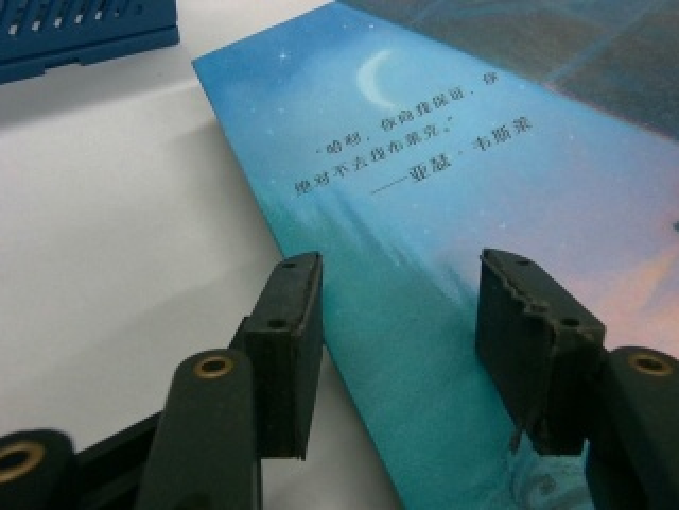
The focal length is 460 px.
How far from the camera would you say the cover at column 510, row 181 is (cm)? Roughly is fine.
11 centimetres.
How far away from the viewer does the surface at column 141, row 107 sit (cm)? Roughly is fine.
16 centimetres.
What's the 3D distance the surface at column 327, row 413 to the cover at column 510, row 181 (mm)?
74 millimetres.
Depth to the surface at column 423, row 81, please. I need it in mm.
125 millimetres.
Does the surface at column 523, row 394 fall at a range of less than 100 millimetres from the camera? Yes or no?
Yes.
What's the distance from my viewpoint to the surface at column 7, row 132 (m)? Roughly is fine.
0.14 metres.
